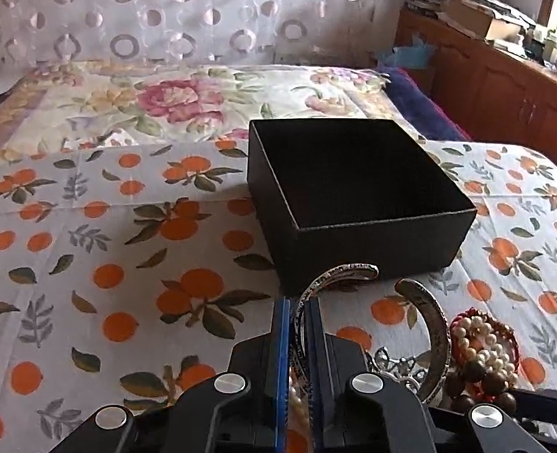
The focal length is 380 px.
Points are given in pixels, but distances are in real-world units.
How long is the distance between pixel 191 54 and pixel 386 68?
1.081 m

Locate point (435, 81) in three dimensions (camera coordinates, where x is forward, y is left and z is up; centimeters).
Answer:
(180.2, -82.8, 76.8)

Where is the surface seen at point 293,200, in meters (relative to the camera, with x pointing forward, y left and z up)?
(0.294, -0.012, 0.020)

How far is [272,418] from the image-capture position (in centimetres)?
7.3

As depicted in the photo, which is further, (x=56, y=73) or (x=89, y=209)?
(x=56, y=73)

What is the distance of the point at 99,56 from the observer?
5.799 feet

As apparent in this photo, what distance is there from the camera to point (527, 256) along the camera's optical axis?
279mm

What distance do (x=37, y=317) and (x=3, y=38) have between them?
7.101 ft

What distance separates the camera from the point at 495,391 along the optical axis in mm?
167

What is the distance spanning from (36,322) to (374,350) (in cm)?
20.3

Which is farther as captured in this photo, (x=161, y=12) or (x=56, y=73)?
(x=161, y=12)

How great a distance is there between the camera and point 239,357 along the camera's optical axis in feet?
0.310

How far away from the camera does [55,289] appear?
215 millimetres

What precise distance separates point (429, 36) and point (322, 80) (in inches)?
38.80

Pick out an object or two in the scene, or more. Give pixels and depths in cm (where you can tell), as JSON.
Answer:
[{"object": "bed", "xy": [62, 238], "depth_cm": 24.9}, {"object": "silver bangle", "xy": [329, 282]}, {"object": "open black box", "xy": [360, 188], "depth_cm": 31.6}]

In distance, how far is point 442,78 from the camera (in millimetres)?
1750

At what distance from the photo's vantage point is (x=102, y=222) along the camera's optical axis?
265 mm

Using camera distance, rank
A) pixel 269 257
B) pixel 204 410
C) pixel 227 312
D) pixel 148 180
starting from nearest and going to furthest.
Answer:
1. pixel 204 410
2. pixel 227 312
3. pixel 269 257
4. pixel 148 180
